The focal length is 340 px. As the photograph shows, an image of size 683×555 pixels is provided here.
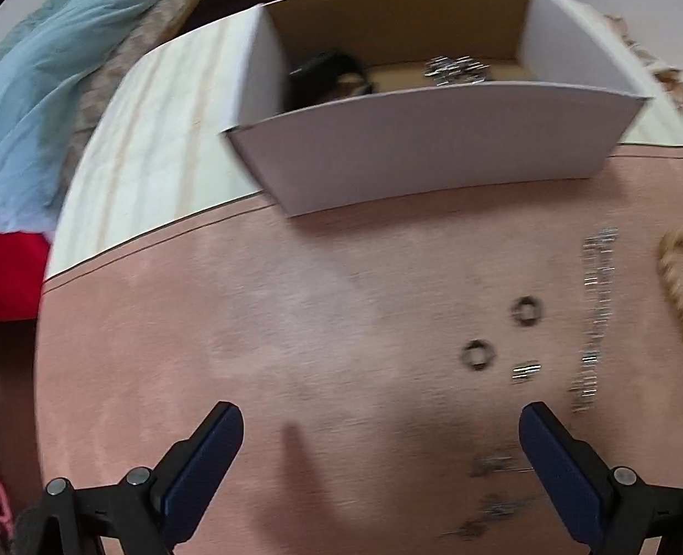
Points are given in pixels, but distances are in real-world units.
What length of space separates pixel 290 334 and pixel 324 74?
15.2 centimetres

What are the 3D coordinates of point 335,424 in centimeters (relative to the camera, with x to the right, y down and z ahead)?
(-0.4, 6.4, 13.8)

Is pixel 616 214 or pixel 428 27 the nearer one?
pixel 616 214

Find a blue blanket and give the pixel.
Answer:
[13,97]

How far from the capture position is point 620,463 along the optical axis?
4.00 inches

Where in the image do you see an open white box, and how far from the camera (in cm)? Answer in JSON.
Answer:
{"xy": [433, 146], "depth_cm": 13.0}

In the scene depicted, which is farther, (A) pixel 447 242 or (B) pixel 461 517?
(A) pixel 447 242

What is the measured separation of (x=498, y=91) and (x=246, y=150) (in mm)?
95

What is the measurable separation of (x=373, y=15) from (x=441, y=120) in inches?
4.59

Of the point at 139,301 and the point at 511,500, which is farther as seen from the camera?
the point at 139,301

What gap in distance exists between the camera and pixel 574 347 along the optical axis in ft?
0.415

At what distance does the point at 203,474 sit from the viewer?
77mm

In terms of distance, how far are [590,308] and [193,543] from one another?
0.241 meters

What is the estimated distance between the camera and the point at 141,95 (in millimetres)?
265

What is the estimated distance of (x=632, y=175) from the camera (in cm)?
14.7

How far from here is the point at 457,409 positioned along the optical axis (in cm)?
13.0

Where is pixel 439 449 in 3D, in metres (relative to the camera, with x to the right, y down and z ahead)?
(0.040, 0.073, 0.126)

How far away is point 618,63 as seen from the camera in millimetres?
95

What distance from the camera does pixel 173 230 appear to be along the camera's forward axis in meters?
0.191

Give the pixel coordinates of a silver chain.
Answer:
(595,318)
